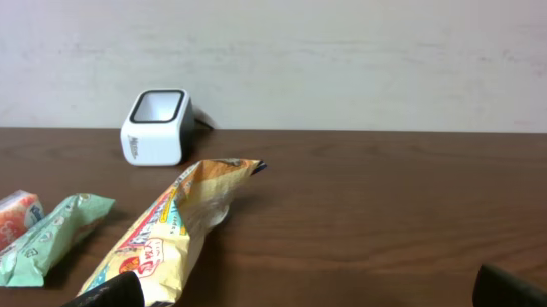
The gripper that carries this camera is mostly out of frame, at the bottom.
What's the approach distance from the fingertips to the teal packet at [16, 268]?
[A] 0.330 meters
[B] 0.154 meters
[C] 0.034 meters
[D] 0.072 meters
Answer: B
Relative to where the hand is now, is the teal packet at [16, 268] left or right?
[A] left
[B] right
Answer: A
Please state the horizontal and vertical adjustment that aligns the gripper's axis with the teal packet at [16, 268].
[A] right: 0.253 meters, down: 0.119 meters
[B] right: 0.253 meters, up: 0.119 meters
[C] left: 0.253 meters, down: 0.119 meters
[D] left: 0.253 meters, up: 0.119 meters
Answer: C
